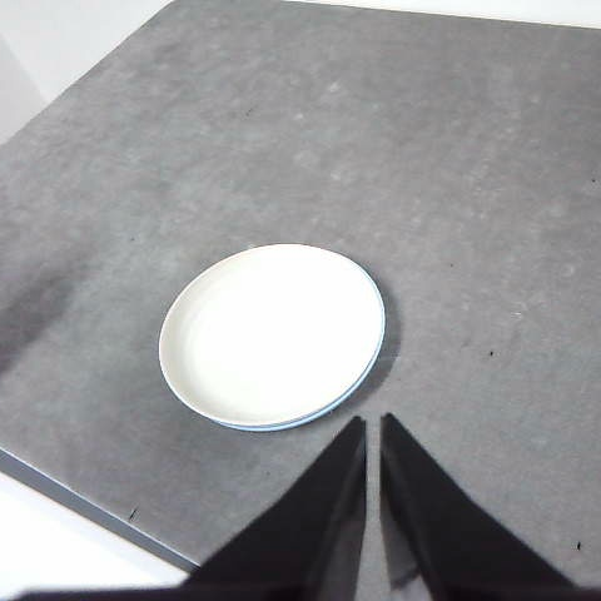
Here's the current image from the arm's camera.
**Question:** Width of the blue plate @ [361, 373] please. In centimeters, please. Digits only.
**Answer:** 21.6

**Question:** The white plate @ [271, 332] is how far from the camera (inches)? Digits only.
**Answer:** 21.2

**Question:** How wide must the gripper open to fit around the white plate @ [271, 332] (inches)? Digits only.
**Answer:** 8.5

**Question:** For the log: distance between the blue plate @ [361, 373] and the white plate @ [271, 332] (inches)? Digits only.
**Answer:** 4.2

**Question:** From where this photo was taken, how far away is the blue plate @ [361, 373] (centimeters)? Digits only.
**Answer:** 48.7

